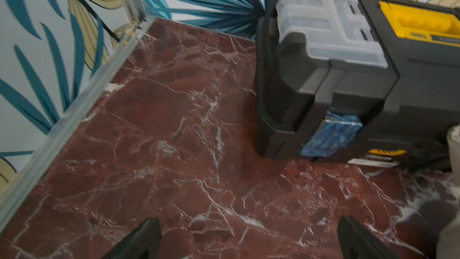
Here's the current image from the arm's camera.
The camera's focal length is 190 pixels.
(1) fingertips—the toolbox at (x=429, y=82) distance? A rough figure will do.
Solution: About 22 centimetres.
